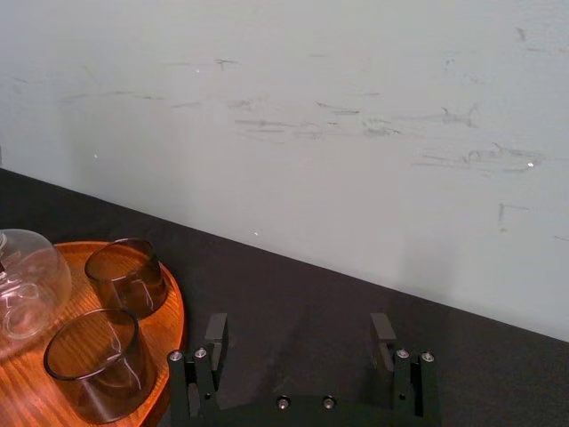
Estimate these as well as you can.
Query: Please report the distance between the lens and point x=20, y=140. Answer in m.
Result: ~0.646 metres
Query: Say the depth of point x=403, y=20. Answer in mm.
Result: ~274 millimetres
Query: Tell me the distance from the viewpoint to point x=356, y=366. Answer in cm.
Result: ~30.4 centimetres
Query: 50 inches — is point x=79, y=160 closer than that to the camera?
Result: yes
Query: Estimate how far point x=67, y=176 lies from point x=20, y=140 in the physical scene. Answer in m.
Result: ~0.123 metres
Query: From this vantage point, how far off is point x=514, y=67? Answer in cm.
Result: ~25.6 centimetres
